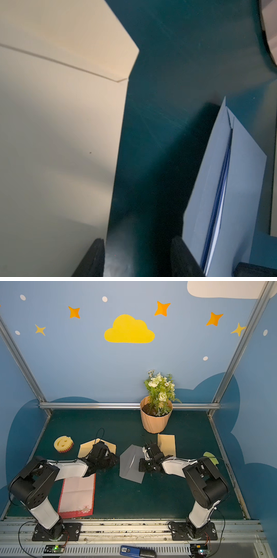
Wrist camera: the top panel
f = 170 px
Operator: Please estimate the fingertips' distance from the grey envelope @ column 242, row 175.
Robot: 13.4 cm
